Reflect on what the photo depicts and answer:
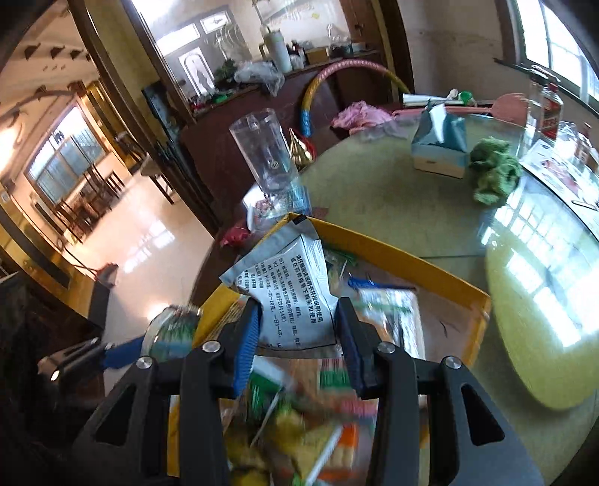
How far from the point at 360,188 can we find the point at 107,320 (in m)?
2.244

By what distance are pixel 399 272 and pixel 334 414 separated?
0.137 metres

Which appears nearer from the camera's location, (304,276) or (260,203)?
(304,276)

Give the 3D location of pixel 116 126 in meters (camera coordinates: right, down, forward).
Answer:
(-3.524, -2.348, 3.006)

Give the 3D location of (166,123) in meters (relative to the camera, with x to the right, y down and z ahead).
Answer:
(-0.646, -0.611, 0.890)

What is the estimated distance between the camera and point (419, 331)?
15.8 cm

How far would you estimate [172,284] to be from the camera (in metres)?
1.469

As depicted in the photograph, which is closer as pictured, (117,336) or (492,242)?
(492,242)

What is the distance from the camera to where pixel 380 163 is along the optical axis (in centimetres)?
34.0

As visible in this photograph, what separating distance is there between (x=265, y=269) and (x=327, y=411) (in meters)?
0.107

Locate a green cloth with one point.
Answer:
(494, 172)

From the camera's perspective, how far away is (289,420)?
5.09 inches

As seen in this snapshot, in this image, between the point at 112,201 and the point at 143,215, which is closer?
the point at 143,215

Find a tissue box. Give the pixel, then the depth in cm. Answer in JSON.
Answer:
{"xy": [440, 146], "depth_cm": 25.3}

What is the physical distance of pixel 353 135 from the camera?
0.419 meters

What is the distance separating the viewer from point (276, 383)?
6.34 inches

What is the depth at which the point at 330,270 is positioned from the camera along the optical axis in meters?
0.224

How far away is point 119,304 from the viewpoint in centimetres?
153.5

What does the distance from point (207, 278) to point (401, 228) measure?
0.942ft
